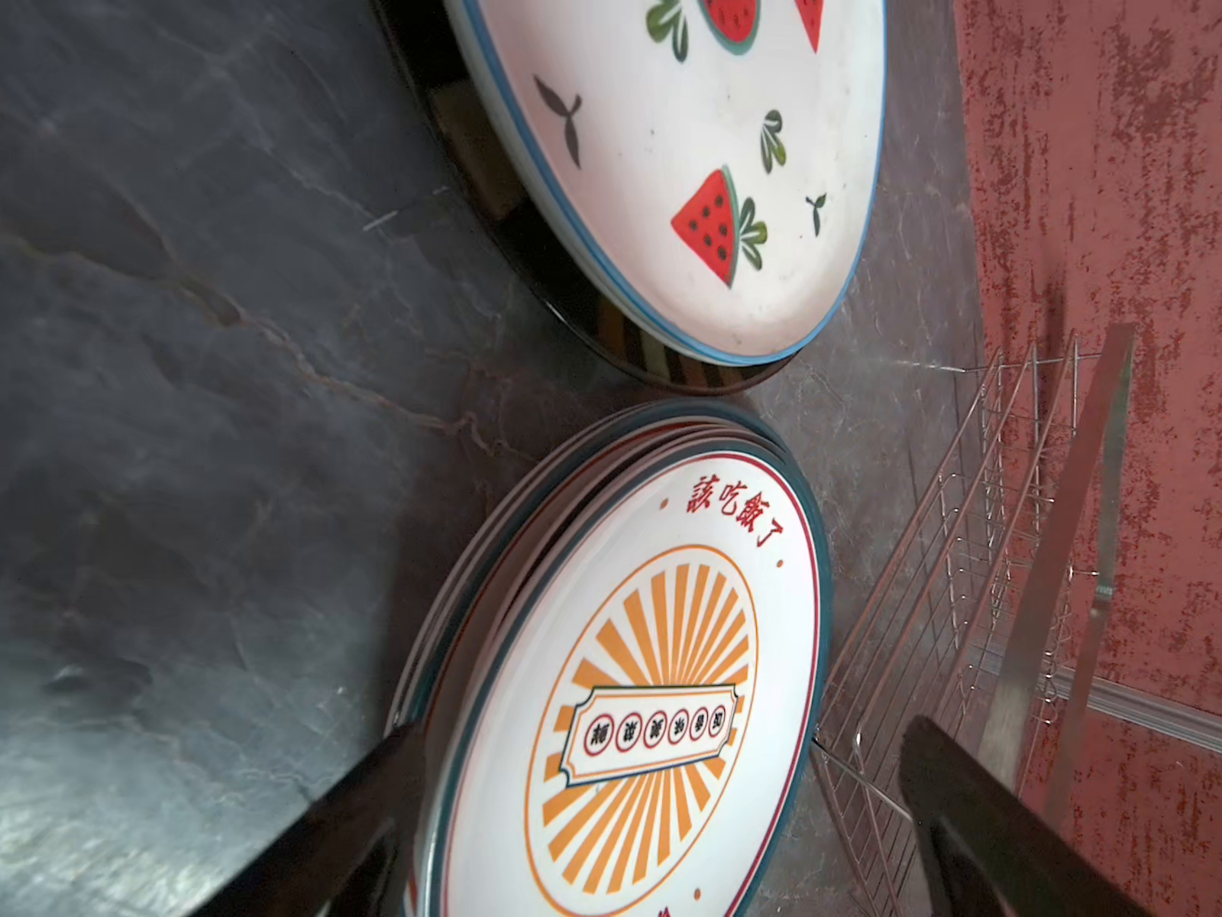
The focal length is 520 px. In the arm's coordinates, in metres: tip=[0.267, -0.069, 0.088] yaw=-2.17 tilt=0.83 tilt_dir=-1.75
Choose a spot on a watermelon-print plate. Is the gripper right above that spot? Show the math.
Watermelon-print plate: at (686, 122)
Spot straight below the gripper: (525, 658)
Error right in the image ~ 0.065 m
Error up in the image ~ 0.132 m
Image right, in the arm's axes = (cos(yaw), sin(yaw)) = (cos(-2.17), sin(-2.17)) = (-0.564, -0.826)
Image up, in the arm's axes = (-sin(yaw), cos(yaw)) = (0.826, -0.564)
Move = error right * image right + error up * image up = 0.065 * (-0.564, -0.826) + 0.132 * (0.826, -0.564) = (0.072, -0.128) m
Goal = tip + move = (0.267, -0.069) + (0.072, -0.128) = (0.339, -0.197) m
Length of the move = sqrt(0.072**2 + (-0.128)**2) = 0.147 m
Lined up (within 0.02 m)? 0.147 >= 0.02, so no
